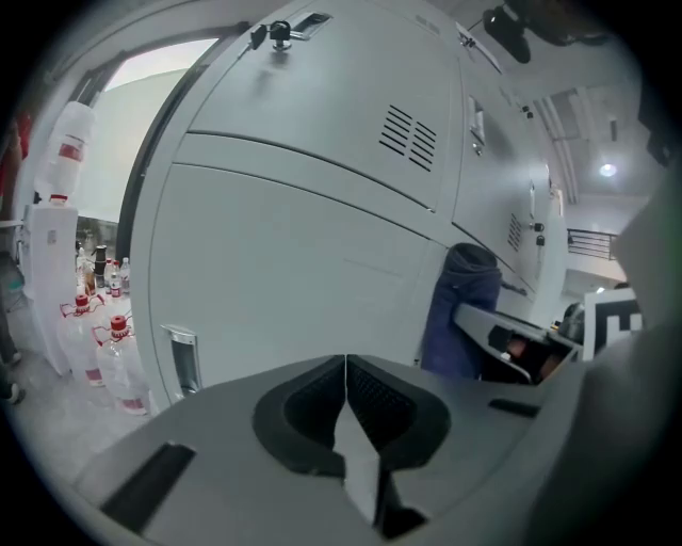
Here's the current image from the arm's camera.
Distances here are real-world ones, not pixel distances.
Query: how far between the point at [395, 277] and the point at [390, 190]
Result: About 8.5 cm
Query: The point at [429, 341] is how far from the point at [442, 210]?
Result: About 15.3 cm
Query: please estimate depth for the point at [442, 210]
Result: About 15.9 cm
Query: Find the distance between the point at [390, 190] and the camera.
Result: About 13.8 cm
